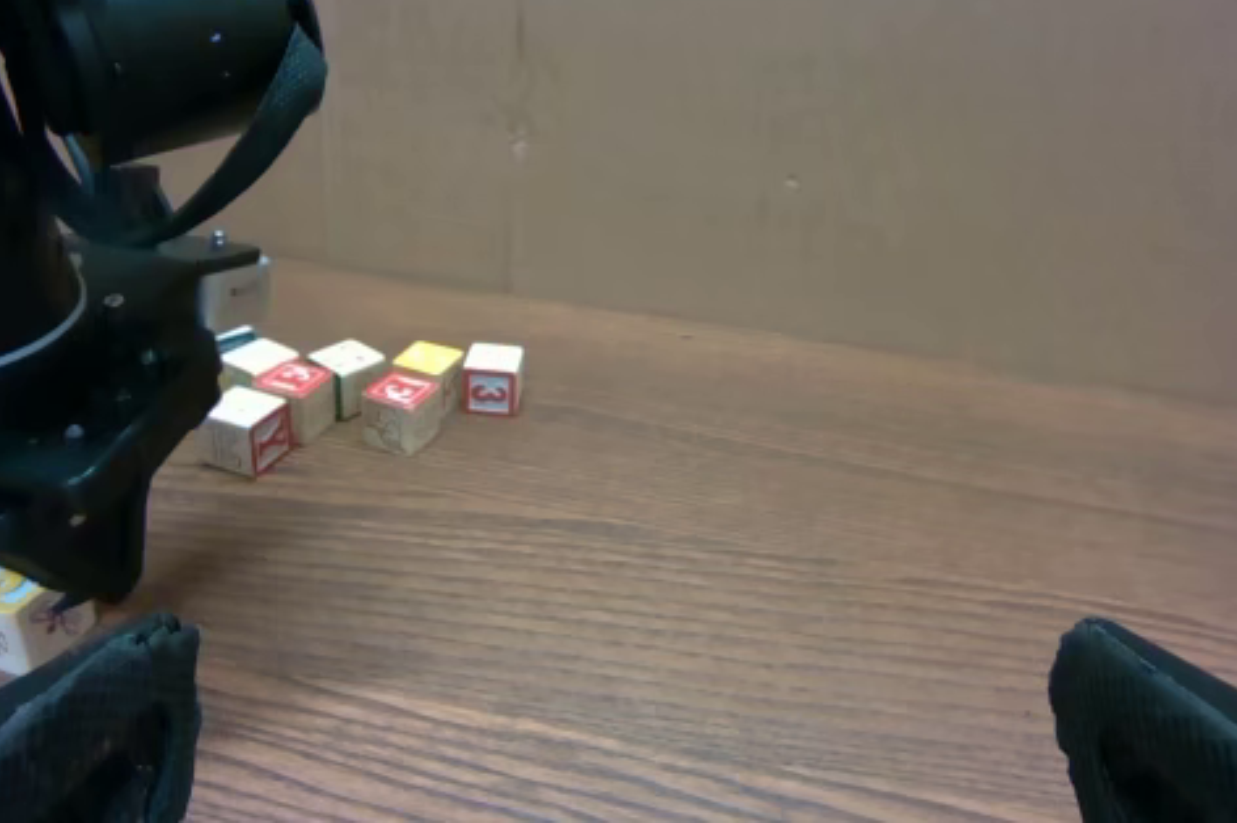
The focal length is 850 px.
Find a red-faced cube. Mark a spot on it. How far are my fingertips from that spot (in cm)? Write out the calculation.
Where the fingertips would meet: at (645, 660), depth ≈ 9.5 cm
Red-faced cube: at (494, 360), depth ≈ 47.5 cm
Ahead = object depth - fingertip depth = 47.5 - 9.5 = 38.0 cm
Right of the fingertips ≈ -8.5 cm
Down from the fingertips ≈ -2.8 cm
Distance = √(ahead² + right² + down²) = √(38.0² + (-8.5)² + (-2.8)²) = 39.0 cm
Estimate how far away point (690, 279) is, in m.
0.621
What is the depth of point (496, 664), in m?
0.321
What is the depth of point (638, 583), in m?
0.370
